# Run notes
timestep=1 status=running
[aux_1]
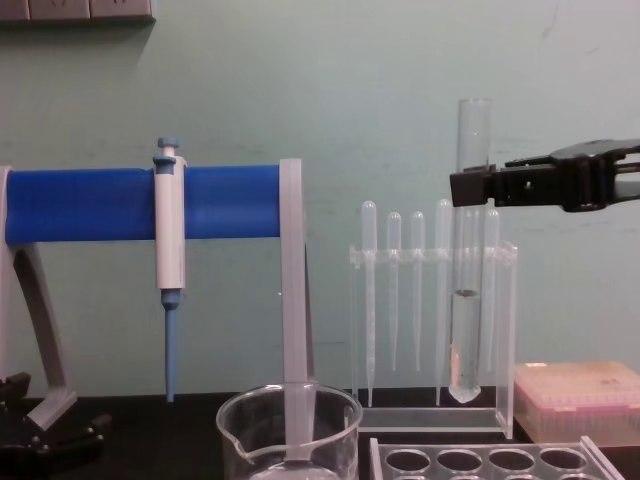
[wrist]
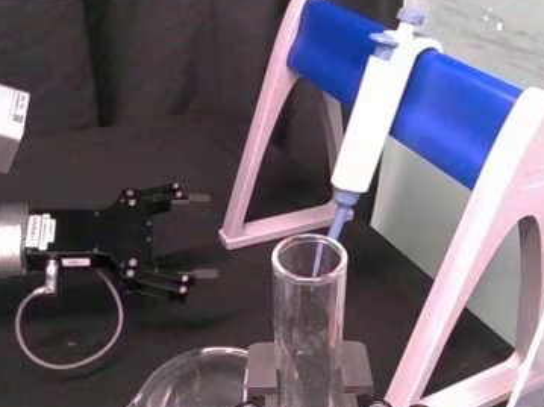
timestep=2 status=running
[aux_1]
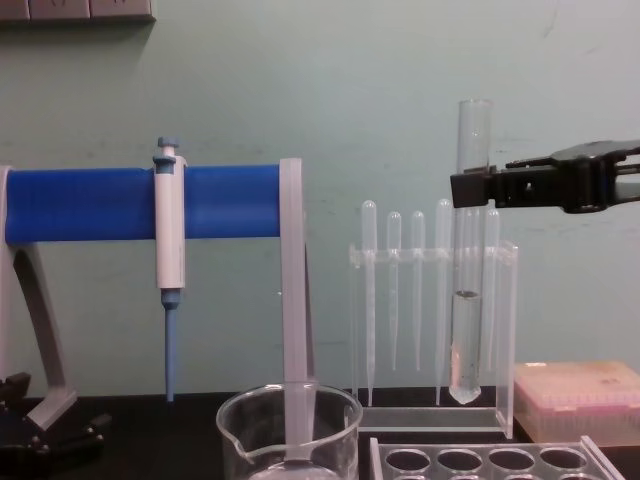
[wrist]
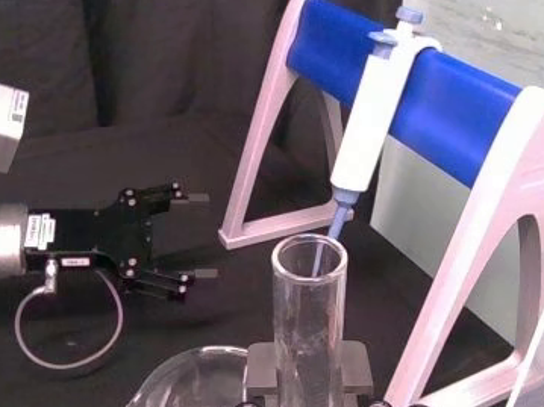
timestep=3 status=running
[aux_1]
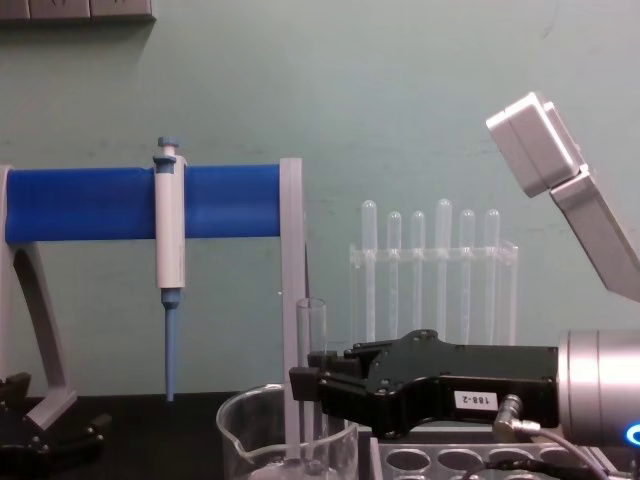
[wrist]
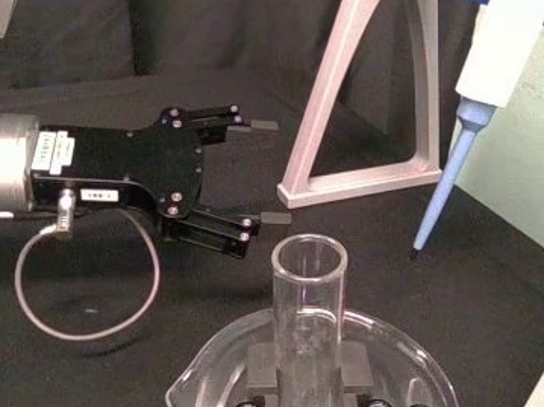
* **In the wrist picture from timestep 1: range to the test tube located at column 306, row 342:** 13.9 centimeters
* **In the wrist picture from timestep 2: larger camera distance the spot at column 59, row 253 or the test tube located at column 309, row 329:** The spot at column 59, row 253
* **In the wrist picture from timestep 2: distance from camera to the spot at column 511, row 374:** 51.3 centimeters
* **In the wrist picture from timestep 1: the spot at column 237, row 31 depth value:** 89.7 centimeters
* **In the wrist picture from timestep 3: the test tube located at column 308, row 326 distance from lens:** 14.0 centimeters
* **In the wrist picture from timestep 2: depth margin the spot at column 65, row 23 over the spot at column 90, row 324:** 24.0 centimeters
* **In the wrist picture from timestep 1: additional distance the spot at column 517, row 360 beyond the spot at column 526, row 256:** 8.2 centimeters
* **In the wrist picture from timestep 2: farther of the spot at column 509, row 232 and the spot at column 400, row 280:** The spot at column 509, row 232
